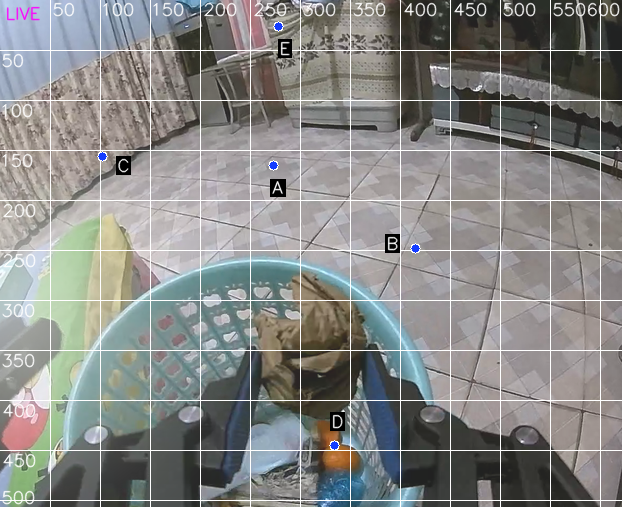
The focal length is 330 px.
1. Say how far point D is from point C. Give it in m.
2.77
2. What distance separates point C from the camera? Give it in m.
2.22
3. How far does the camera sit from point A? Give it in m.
1.70
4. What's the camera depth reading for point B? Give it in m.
1.00
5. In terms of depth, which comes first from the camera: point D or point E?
point D
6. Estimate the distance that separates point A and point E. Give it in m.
0.93
